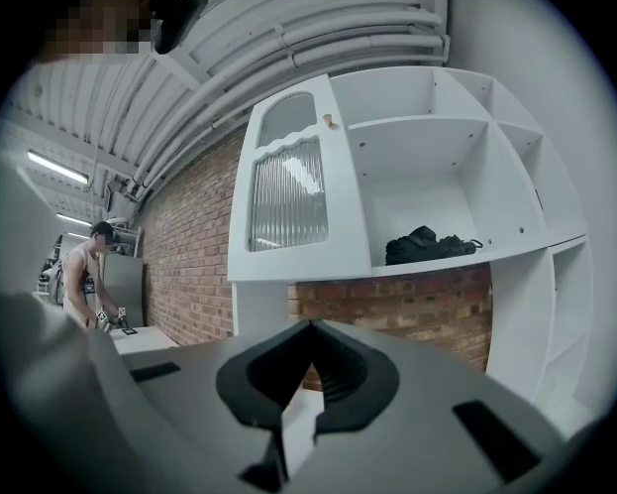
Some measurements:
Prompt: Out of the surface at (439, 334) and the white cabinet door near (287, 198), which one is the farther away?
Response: surface at (439, 334)

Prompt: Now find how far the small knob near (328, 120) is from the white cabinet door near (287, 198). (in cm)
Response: 20

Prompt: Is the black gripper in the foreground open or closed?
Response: Closed

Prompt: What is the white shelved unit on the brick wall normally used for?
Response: storing and displaying things

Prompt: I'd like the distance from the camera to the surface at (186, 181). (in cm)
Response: 120

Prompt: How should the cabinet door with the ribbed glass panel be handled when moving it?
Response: swing it gently by the knob

